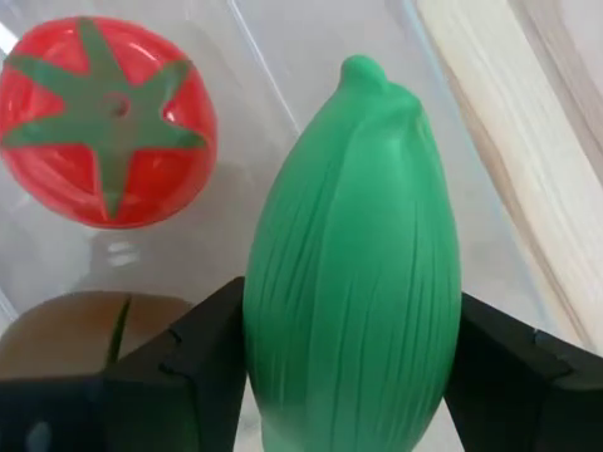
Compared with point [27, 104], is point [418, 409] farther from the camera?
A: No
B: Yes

A

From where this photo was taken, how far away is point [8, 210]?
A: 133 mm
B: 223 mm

A

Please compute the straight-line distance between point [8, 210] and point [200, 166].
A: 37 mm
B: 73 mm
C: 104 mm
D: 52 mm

B

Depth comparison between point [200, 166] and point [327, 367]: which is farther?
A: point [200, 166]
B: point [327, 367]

A

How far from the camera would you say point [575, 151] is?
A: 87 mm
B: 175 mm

B

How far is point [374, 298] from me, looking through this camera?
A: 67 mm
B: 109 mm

A

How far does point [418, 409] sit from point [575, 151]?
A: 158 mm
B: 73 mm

A

